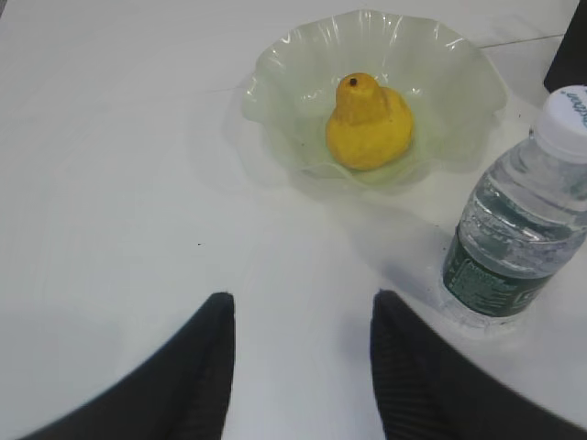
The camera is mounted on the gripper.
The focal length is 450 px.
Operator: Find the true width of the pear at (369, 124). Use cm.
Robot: Somewhere near 6.8 centimetres.
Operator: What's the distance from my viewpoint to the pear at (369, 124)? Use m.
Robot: It's about 0.360 metres away.
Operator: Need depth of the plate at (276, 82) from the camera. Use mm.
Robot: Estimated at 432 millimetres.
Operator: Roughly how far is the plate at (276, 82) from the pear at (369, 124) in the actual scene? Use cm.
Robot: The distance is about 11.7 centimetres.
